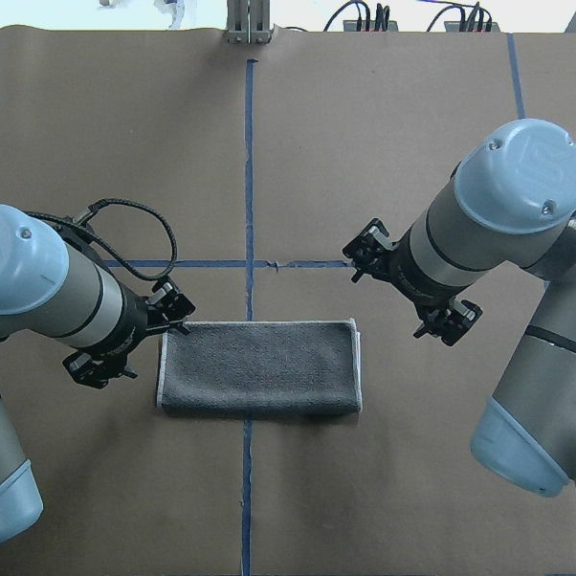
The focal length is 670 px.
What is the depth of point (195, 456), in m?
0.806
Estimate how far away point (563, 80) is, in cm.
101.2
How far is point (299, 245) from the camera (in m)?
0.909
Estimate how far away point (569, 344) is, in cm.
47.1
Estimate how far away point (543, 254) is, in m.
0.473
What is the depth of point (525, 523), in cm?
78.5
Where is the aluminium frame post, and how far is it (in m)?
(248, 21), 0.992 m
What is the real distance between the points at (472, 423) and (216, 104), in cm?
58.1
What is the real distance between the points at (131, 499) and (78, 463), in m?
0.078
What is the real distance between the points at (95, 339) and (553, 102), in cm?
78.5
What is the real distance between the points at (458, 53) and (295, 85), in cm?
26.0
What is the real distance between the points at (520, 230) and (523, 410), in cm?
12.9
